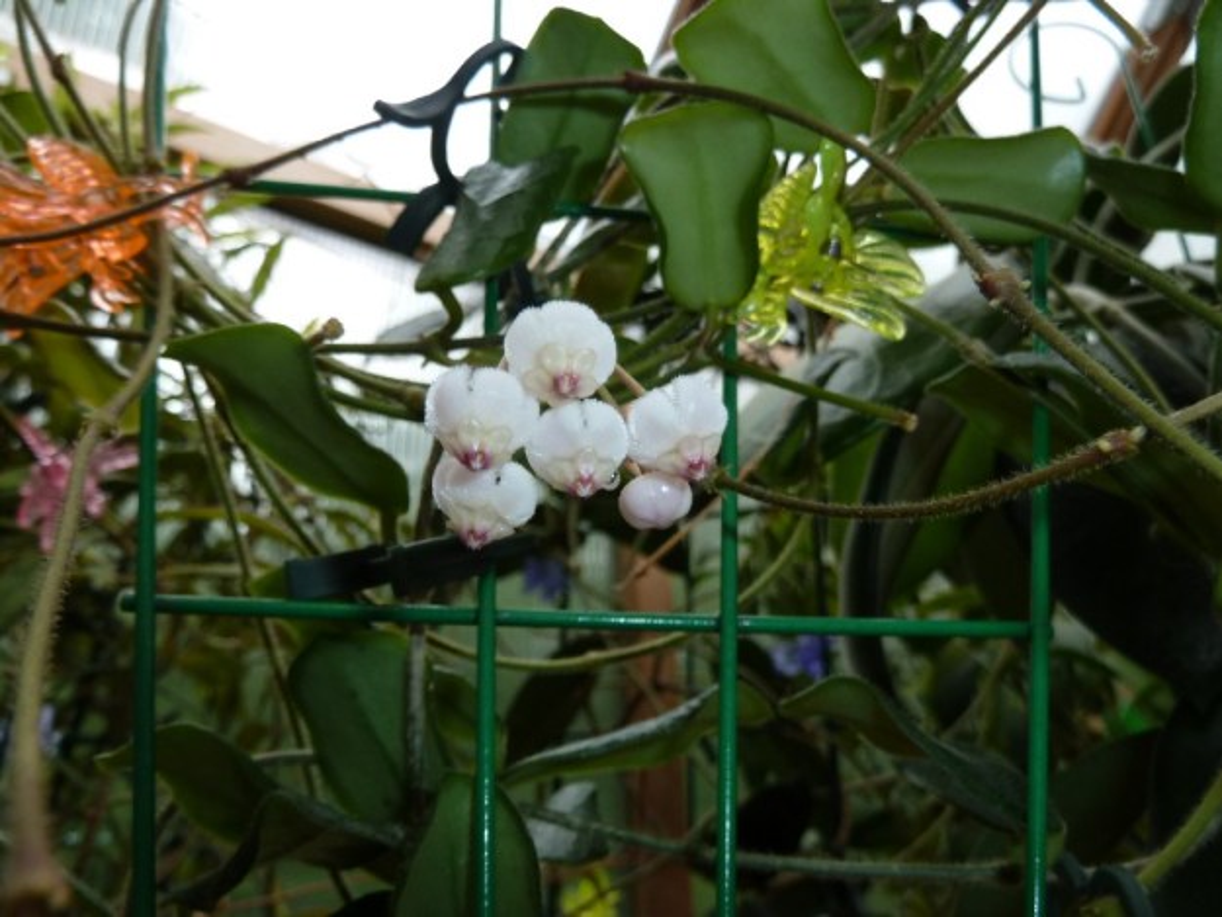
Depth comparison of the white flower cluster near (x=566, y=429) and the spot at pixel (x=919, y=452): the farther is the spot at pixel (x=919, y=452).
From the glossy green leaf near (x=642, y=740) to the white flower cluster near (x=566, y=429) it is 5.7 inches.
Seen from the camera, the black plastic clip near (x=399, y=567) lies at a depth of 16.9 inches.
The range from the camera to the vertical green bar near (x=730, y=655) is 17.1 inches.
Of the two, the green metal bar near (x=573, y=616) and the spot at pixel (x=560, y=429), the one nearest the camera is the spot at pixel (x=560, y=429).
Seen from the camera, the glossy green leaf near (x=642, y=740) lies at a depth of 18.9 inches.
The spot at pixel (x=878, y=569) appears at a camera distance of 21.2 inches.
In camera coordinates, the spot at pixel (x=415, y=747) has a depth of 18.5 inches.
